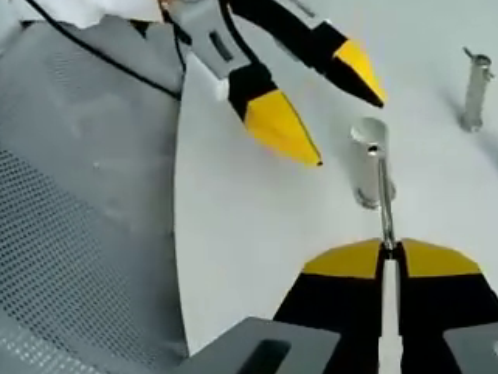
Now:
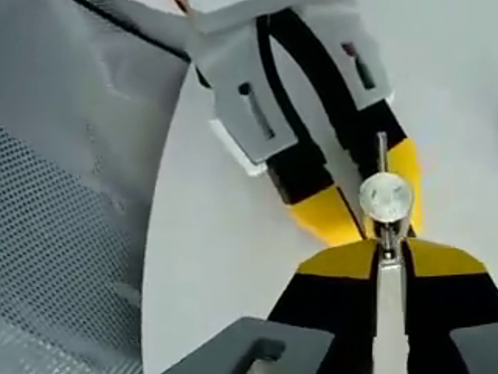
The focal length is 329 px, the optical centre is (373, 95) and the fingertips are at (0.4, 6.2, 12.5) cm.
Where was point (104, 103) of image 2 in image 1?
[117, 140]
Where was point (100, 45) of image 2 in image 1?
[106, 87]
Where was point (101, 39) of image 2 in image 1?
[107, 81]
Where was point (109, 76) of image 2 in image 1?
[117, 114]
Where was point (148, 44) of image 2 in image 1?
[147, 85]
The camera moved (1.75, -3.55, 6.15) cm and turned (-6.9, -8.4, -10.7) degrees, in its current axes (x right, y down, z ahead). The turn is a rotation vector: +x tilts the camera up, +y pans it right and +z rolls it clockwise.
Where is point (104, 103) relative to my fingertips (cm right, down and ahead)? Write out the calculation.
Match in image 1: (117, 140)
Lens distortion: too large to triangulate
Depth: about 19.5 cm
Right of the camera: about -21.2 cm
Down from the camera: about 0.6 cm
From the fingertips = (right, down, depth) - fingertips = (-21.2, 0.6, 19.5) - (0.4, 6.2, 12.5) = (-21.6, -5.6, 7.0) cm
Between the fingers? no
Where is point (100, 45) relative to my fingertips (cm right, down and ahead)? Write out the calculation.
Match in image 1: (106, 87)
Lens distortion: too large to triangulate
Depth: about 19.4 cm
Right of the camera: about -22.0 cm
Down from the camera: about -4.0 cm
From the fingertips = (right, down, depth) - fingertips = (-22.0, -4.0, 19.4) - (0.4, 6.2, 12.5) = (-22.4, -10.2, 6.9) cm
Between the fingers? no
